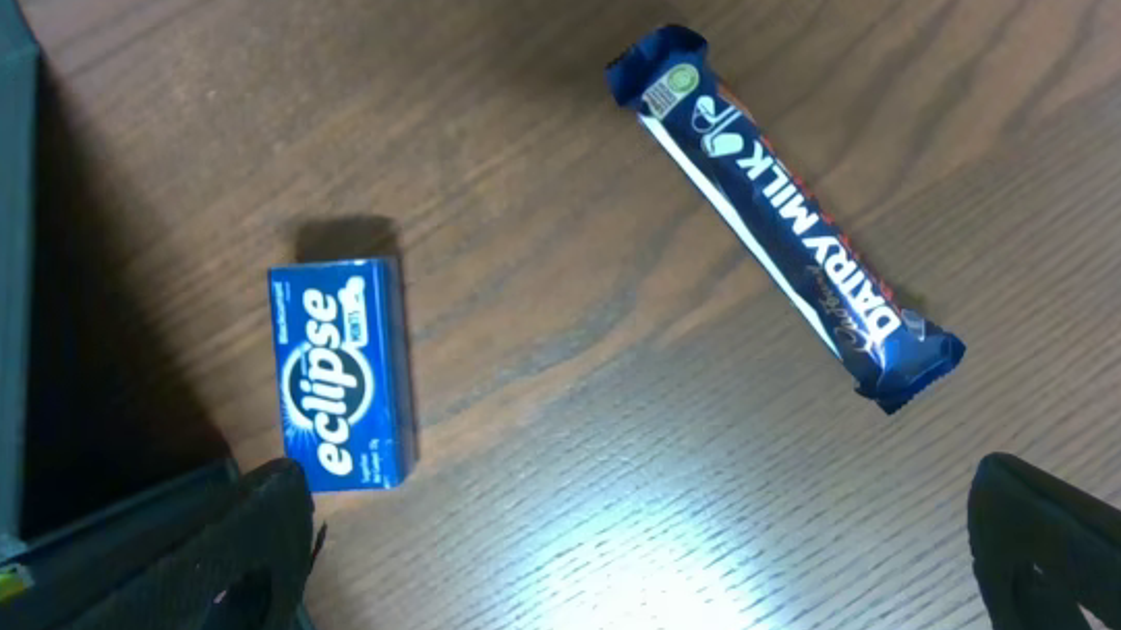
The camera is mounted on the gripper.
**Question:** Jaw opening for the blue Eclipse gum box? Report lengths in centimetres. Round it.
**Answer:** 4

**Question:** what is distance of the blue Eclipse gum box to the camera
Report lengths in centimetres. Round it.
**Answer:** 22

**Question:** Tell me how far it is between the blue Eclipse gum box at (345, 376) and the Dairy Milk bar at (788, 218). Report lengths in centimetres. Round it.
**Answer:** 15

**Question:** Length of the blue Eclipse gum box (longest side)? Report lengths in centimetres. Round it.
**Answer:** 8

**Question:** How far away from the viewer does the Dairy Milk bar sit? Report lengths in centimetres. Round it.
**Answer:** 21

